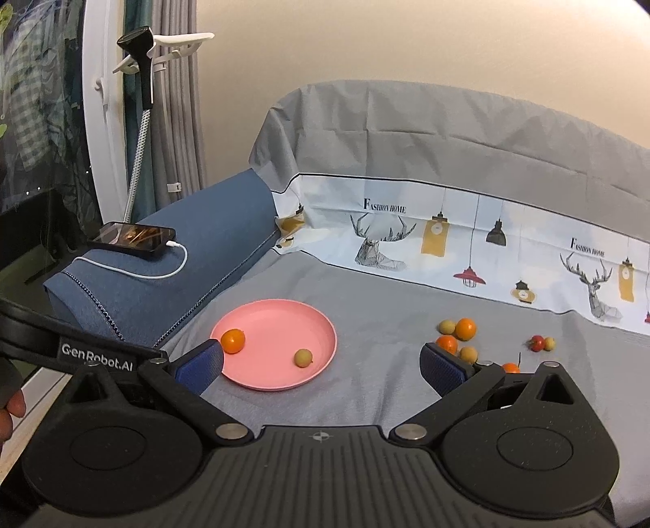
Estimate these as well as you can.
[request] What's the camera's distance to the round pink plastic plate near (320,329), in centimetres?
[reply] 48 centimetres, roughly.
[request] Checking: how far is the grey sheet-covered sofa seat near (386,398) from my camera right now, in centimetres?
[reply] Roughly 38 centimetres.
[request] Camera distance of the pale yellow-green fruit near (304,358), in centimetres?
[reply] It's 42 centimetres away.
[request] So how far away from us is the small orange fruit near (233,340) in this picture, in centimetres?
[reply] Looks like 43 centimetres.
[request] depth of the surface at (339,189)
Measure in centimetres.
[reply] Around 76 centimetres.
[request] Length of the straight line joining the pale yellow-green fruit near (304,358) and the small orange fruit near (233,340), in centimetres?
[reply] Somewhere around 11 centimetres.
